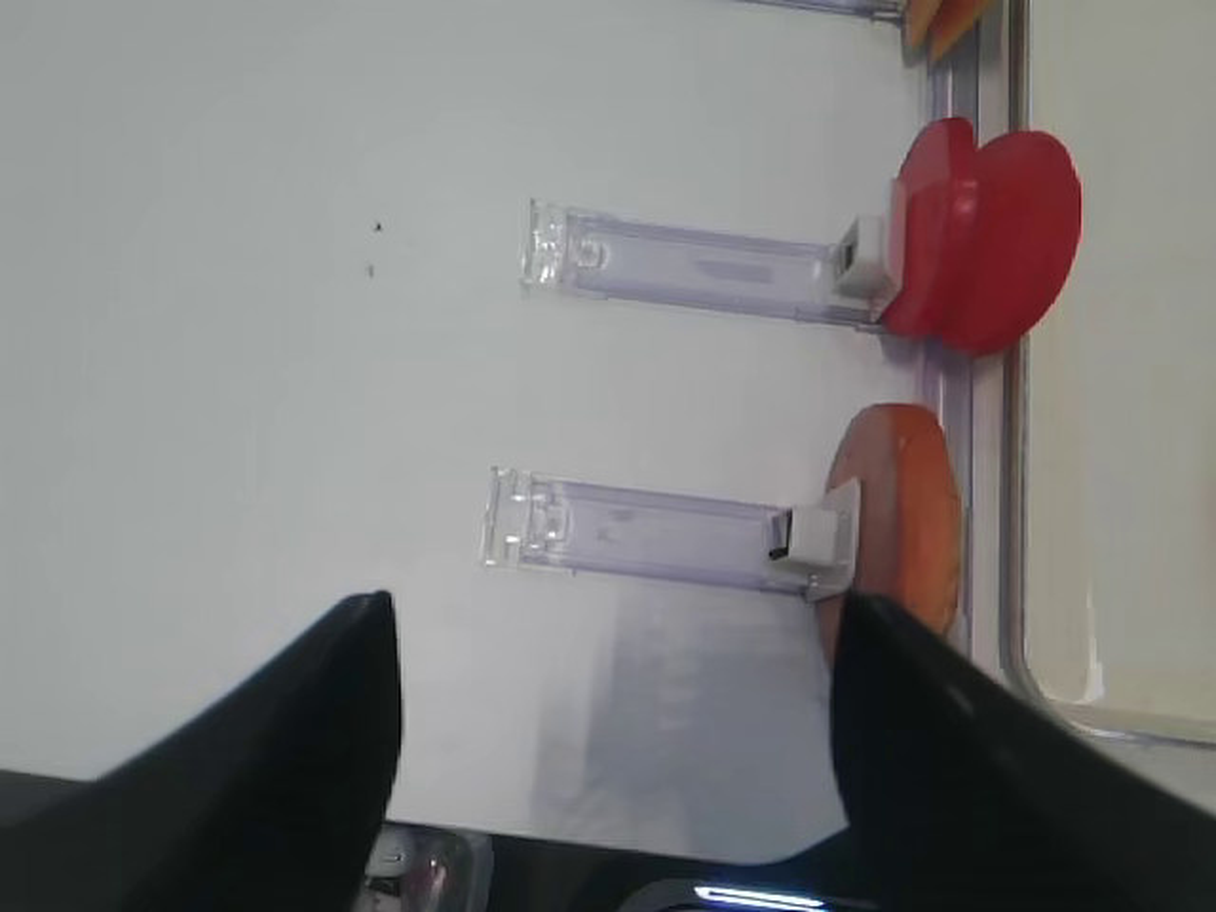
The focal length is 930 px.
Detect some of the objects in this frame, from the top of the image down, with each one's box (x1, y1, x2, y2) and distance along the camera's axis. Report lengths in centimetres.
- white plastic tray: [0, 0, 969, 861], 37.4 cm
- white plastic tray: [1007, 0, 1216, 808], 36.2 cm
- red round disc: [882, 118, 978, 336], 33.0 cm
- red round disc: [935, 131, 1081, 355], 32.1 cm
- clear plastic rail: [522, 200, 872, 327], 38.9 cm
- orange round disc: [817, 405, 961, 661], 26.4 cm
- clear plastic rail: [483, 467, 859, 600], 36.0 cm

